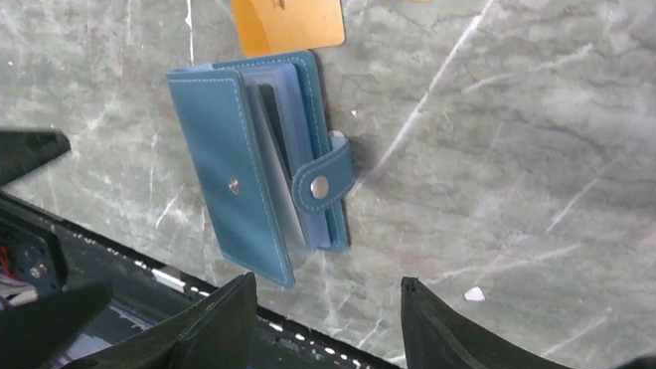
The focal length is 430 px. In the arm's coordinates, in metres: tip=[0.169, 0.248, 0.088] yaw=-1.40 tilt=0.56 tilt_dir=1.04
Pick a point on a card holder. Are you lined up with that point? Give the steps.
Card holder: at (224, 130)
Spot straight below the gripper: (400, 195)
Gap right in the picture ≈ -0.070 m
Gap up in the picture ≈ 0.034 m
Picture right, in the arm's axes = (cos(yaw), sin(yaw)) = (cos(-1.40), sin(-1.40)) = (0.170, -0.985)
Picture up, in the arm's axes = (-sin(yaw), cos(yaw)) = (0.985, 0.170)
Move = gap right × picture right + gap up × picture up = -0.070 × (0.170, -0.985) + 0.034 × (0.985, 0.170) = (0.022, 0.075) m
Target = tip + move = (0.169, 0.248) + (0.022, 0.075) = (0.191, 0.323) m
Length of the move = √(0.022² + 0.075²) = 0.078 m
Lined up (within 0.02 m)? 0.078 ≥ 0.02, so no
